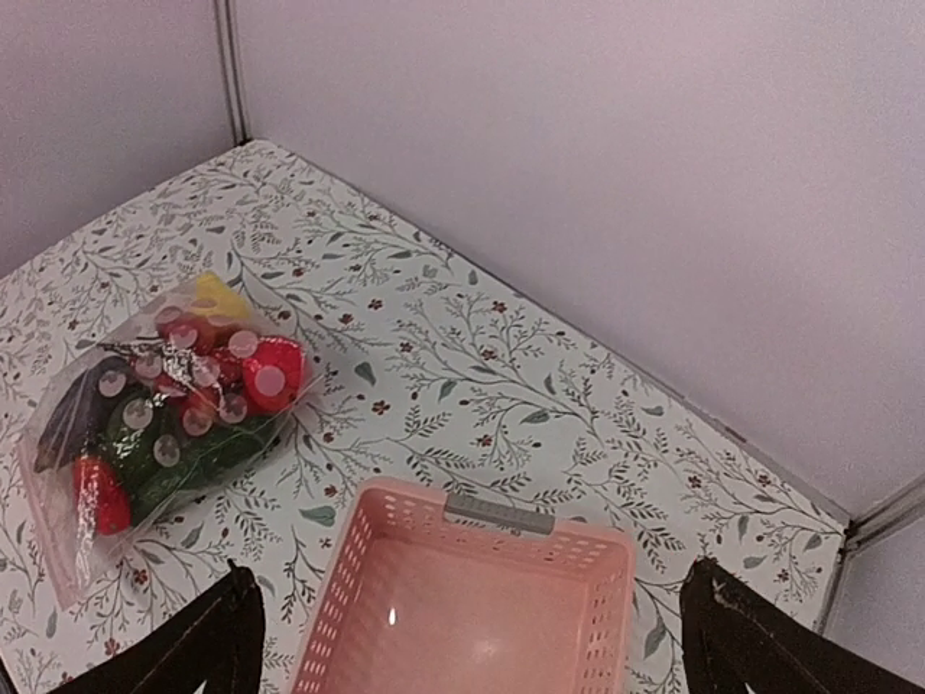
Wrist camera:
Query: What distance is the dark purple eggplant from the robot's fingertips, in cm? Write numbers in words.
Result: Forty-one centimetres.
